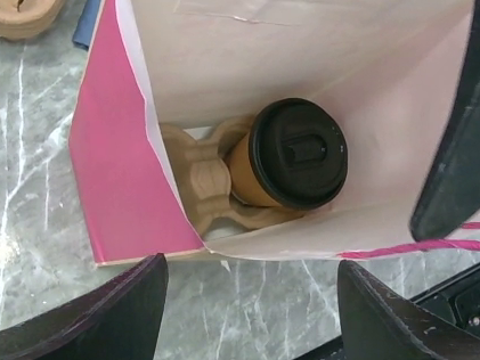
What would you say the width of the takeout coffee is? 0.096 meters
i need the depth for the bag 0.255 meters
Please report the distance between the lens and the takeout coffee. 0.340 meters
